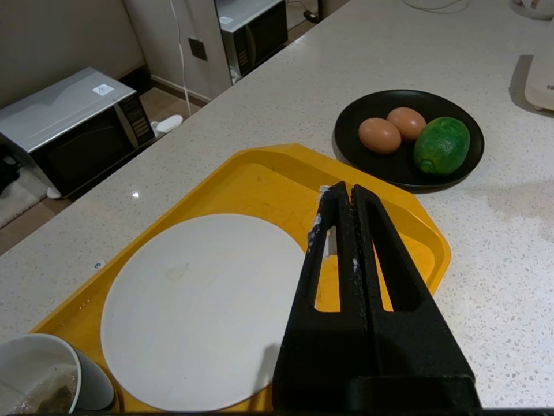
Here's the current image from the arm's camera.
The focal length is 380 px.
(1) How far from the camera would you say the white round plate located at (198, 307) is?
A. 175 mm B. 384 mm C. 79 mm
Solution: B. 384 mm
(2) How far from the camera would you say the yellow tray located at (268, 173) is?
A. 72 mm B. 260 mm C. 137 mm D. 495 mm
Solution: D. 495 mm
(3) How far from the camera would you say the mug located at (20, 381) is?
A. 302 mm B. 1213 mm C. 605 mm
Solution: A. 302 mm
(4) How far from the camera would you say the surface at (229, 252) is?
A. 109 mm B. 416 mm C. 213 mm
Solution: B. 416 mm
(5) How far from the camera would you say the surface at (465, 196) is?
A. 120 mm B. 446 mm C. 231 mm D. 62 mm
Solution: B. 446 mm
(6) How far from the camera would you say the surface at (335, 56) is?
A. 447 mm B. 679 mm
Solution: B. 679 mm
